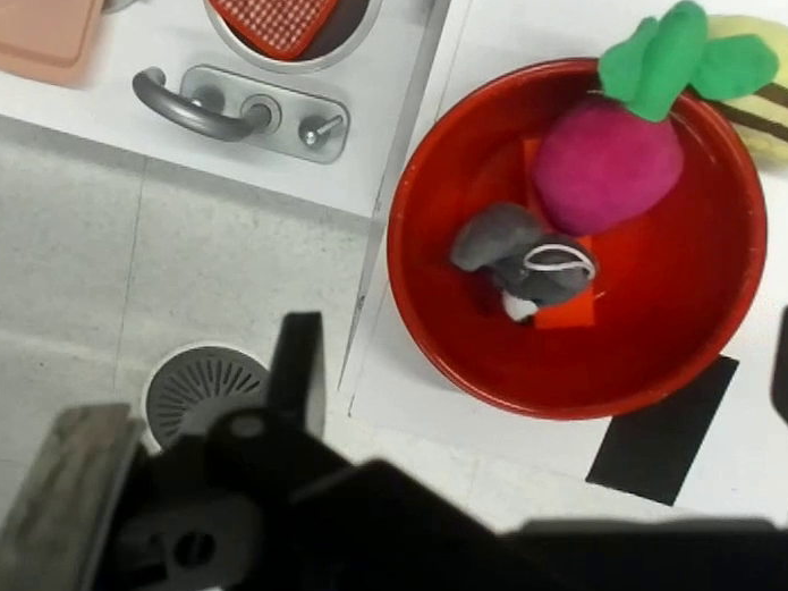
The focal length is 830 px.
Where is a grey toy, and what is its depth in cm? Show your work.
Location: (537, 262)
Edges: (476, 216), (567, 301)
Size in pixels = √((567 − 476)² + (301 − 216)²) = 125 px
Actual size ≈ 5.6 cm
Depth = focal length × actual size / size in pixels = 830 × 5.6 / 125 = 37.2 cm
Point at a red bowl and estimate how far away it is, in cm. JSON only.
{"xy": [674, 285], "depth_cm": 39.3}
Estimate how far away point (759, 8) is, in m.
0.38
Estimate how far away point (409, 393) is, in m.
0.44
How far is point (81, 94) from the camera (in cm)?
78.5
